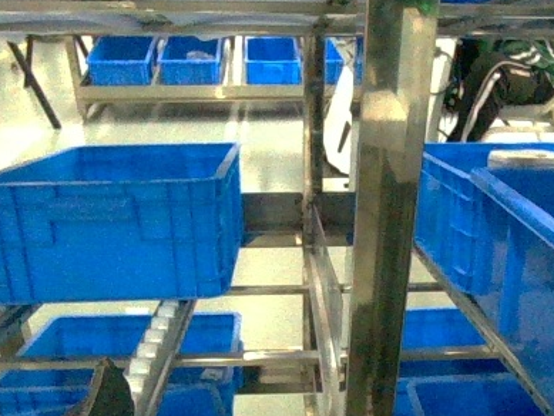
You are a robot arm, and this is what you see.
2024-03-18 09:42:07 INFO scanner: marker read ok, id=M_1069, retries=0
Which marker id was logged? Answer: The id is M_1069.
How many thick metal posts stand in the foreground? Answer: There is one thick metal post in the foreground.
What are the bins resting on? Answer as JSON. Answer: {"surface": "metal rack"}
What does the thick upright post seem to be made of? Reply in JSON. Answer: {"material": "metal"}
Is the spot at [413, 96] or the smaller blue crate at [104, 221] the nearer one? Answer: the spot at [413, 96]
